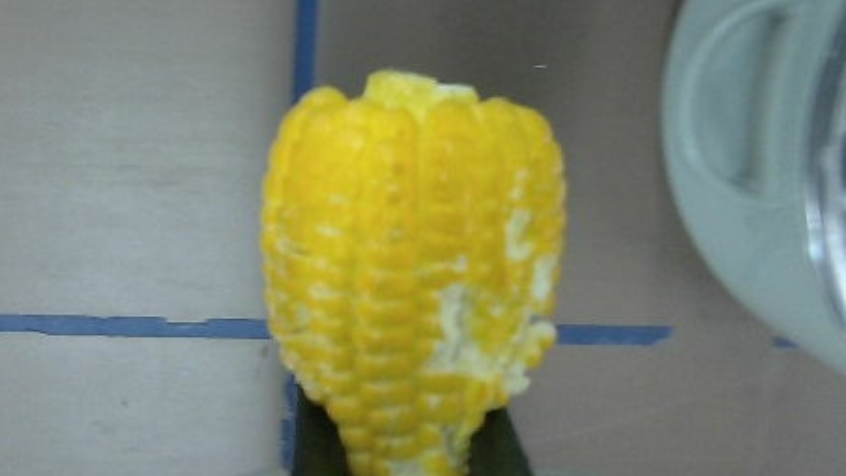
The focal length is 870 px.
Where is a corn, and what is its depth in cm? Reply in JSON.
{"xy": [410, 240], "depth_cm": 13.0}
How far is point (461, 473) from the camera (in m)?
0.14
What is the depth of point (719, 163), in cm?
33.4
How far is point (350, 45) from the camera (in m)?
0.38
